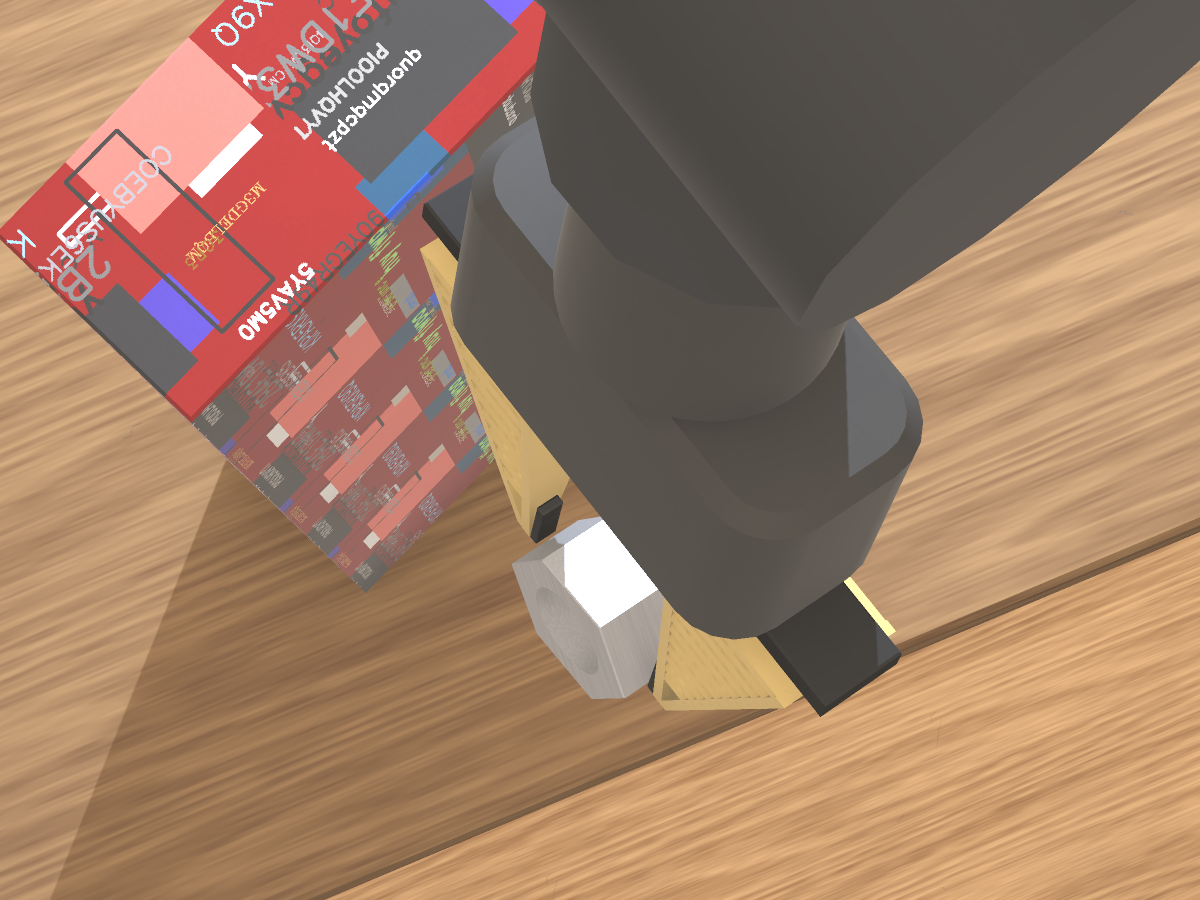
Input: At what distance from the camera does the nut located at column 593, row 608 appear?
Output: Roughly 0.704 m.
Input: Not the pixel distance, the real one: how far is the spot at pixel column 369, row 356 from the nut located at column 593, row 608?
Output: Roughly 0.149 m.
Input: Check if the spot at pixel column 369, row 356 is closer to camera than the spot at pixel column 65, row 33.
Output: Yes.
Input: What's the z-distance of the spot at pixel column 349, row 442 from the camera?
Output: Roughly 0.888 m.
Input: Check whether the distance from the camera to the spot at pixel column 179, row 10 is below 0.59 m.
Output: No.
